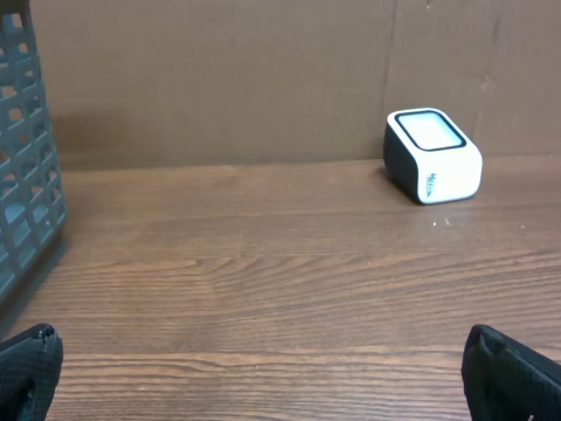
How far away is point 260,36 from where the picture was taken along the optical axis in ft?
1.769

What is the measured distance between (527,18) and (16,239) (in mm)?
673

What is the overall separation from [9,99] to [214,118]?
333 millimetres

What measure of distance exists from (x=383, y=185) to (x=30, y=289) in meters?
0.445

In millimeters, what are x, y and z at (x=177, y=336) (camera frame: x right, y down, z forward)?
(-87, 105, 312)

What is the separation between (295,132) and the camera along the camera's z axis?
0.612m

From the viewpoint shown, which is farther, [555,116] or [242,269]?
[555,116]

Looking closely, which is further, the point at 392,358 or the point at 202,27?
the point at 202,27

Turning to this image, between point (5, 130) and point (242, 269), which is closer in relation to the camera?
point (5, 130)

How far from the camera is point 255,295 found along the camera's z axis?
35.4cm

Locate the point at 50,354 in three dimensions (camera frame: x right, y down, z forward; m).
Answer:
(-0.056, 0.035, 0.089)

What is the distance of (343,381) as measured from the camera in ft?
0.904

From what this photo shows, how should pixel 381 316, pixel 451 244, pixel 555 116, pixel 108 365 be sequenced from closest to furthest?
pixel 108 365 < pixel 381 316 < pixel 451 244 < pixel 555 116

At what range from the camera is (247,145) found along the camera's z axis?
24.49 inches

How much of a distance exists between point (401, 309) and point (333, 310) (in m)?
0.059

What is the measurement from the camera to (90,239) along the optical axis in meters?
0.438

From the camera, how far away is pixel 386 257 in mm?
401

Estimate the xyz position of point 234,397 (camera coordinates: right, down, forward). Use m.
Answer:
(-0.033, 0.131, 0.264)

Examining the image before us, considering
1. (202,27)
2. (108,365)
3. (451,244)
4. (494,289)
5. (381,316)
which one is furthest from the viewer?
(202,27)

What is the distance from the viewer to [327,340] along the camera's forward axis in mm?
307

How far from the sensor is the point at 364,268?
387 millimetres

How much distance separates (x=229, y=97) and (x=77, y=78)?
0.235m

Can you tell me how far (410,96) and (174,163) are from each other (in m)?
0.390
